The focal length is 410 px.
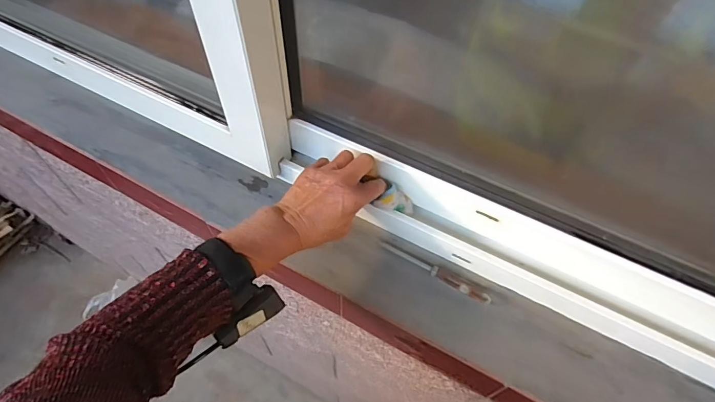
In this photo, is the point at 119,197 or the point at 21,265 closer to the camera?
the point at 119,197

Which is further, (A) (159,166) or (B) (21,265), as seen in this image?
(B) (21,265)

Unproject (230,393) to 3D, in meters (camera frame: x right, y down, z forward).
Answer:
(-0.365, 0.554, 1.178)

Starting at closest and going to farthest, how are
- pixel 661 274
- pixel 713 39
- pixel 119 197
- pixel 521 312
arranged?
pixel 661 274
pixel 521 312
pixel 119 197
pixel 713 39

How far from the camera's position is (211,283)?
1.141 feet

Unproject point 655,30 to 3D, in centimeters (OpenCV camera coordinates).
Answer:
(114.4, -65.4, 157.0)

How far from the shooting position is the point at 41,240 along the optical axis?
1.53 meters

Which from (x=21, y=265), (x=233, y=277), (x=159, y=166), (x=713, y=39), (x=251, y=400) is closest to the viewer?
(x=233, y=277)

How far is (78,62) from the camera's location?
591 mm

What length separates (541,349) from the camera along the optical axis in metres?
0.44

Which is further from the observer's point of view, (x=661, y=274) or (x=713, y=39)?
(x=713, y=39)

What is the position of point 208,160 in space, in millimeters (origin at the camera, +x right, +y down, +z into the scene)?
(-210, -57, 577)

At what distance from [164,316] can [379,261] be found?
0.24 meters

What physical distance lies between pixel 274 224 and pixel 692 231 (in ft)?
2.28

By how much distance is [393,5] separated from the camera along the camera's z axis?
2.08 m

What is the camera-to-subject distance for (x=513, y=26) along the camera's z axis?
1.73 m

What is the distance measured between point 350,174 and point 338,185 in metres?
0.02

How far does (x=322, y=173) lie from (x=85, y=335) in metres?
0.25

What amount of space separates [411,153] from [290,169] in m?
0.16

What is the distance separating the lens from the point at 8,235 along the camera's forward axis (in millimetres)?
1451

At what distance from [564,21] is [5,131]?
188.4cm

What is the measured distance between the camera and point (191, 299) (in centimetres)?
33.3

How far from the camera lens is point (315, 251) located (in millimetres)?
500
